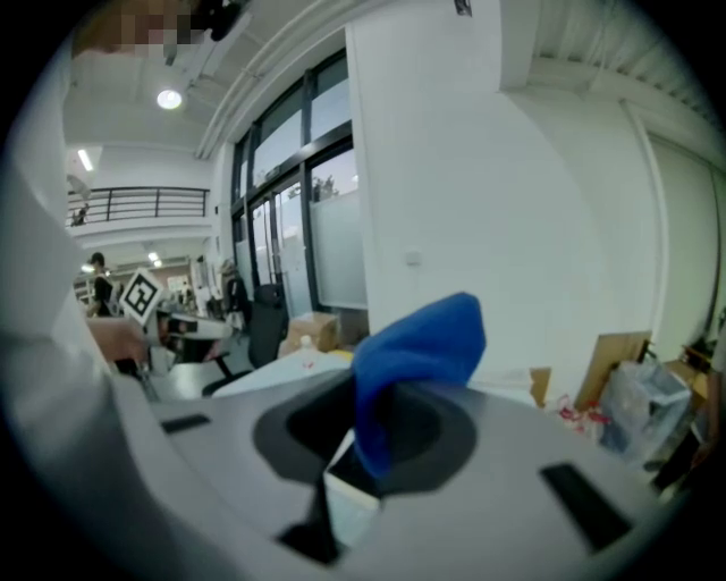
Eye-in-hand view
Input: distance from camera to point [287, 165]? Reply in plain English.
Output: From the lens, point [287, 165] is about 191 cm away.
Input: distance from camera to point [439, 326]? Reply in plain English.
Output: From the lens, point [439, 326] is about 10 cm away.
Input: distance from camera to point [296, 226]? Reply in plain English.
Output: From the lens, point [296, 226] is about 213 cm away.
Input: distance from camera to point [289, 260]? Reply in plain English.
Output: From the lens, point [289, 260] is about 229 cm away.
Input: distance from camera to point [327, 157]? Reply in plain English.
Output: From the lens, point [327, 157] is about 169 cm away.
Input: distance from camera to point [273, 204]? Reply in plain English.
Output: From the lens, point [273, 204] is about 231 cm away.
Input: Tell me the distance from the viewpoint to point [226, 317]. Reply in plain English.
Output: The z-distance from the camera to point [226, 317] is 303 cm.
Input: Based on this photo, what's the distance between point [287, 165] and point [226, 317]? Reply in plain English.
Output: Measured point to point, point [287, 165] and point [226, 317] are 327 cm apart.
